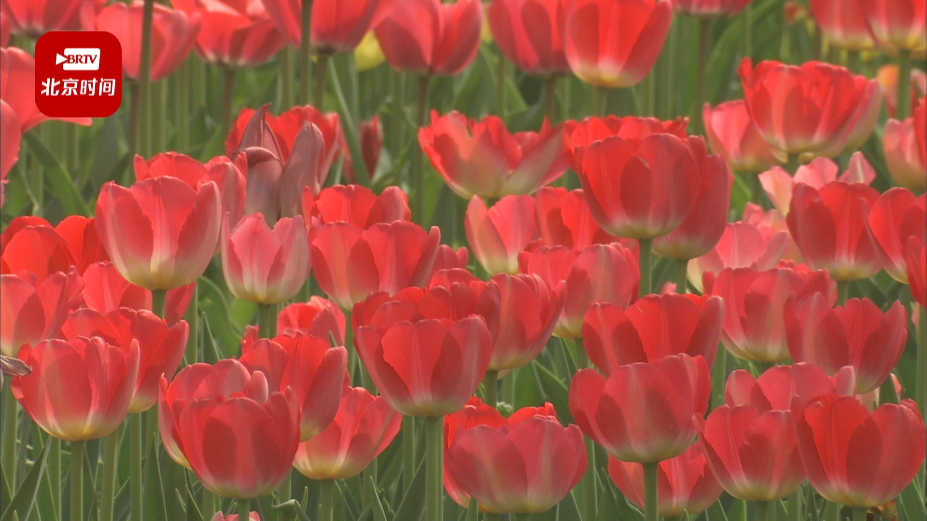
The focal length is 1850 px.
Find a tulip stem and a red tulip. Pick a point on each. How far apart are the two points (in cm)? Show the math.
Tulip stem: pixel (418, 153), depth ≈ 110.1 cm
Red tulip: pixel (490, 155), depth ≈ 93.0 cm
Difference in the image plane ≈ 4.2 cm
Depth difference = 110.1 − 93.0 = 17.1 cm
Straight-line distance = √(difference in the image plane² + depth difference²) = √(4.2² + 17.1²) = 17.6 cm
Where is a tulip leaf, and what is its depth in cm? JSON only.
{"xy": [58, 178], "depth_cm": 103.8}
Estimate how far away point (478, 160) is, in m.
0.930
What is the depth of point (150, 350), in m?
0.700
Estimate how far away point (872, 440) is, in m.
0.656
